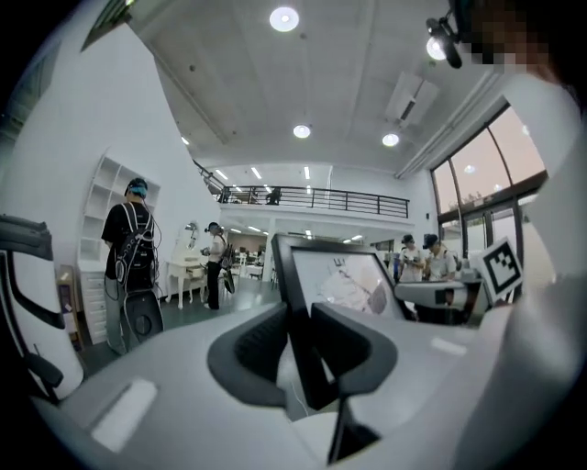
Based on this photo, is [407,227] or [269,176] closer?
[407,227]

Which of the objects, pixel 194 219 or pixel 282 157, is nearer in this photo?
pixel 194 219

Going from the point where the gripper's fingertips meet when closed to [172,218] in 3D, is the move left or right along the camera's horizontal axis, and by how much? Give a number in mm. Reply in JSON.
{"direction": "left", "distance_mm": 2142}

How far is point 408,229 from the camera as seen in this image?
409.7 centimetres

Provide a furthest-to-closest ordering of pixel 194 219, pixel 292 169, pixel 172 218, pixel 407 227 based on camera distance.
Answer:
pixel 292 169, pixel 407 227, pixel 194 219, pixel 172 218

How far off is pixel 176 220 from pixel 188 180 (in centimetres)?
79.9

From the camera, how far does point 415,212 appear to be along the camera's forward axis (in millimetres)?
3975

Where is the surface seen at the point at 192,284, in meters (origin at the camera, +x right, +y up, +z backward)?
(-1.900, -0.943, -2.074)

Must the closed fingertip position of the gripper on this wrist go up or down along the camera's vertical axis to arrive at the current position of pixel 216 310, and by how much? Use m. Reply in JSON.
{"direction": "down", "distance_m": 1.305}

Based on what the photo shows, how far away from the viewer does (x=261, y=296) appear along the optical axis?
3193 millimetres

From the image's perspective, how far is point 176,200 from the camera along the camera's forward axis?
194.3cm

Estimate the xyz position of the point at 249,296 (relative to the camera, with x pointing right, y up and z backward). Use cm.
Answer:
(-113.6, -152.5, -303.3)

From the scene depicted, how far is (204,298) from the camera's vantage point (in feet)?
7.574

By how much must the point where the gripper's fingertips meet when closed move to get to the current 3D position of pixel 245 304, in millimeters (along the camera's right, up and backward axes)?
(-1054, -1420, -2430)

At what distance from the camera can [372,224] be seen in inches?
171.90

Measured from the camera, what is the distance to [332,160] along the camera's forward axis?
16.072 feet

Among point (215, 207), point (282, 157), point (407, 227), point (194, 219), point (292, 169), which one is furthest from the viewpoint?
point (292, 169)

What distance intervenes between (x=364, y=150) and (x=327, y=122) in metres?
1.802

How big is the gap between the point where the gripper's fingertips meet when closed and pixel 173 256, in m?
2.899

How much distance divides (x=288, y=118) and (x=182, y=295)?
586.3 cm

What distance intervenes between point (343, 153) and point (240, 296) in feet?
19.169

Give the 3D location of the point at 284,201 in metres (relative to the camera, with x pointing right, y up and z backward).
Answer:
(-0.475, 1.258, -5.497)

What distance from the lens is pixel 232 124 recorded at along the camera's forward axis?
4358 mm

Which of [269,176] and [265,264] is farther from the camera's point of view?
[269,176]

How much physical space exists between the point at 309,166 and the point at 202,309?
6.652 metres

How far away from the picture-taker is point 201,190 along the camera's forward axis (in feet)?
8.277

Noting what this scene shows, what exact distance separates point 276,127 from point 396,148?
187.41 inches
